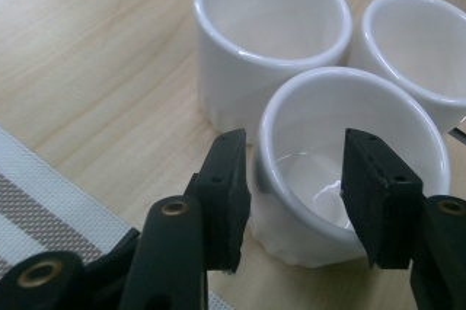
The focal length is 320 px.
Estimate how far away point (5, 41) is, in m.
0.173
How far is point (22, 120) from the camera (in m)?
0.154
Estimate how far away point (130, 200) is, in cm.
14.6
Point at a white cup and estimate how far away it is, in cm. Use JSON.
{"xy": [273, 13], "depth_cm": 15.2}
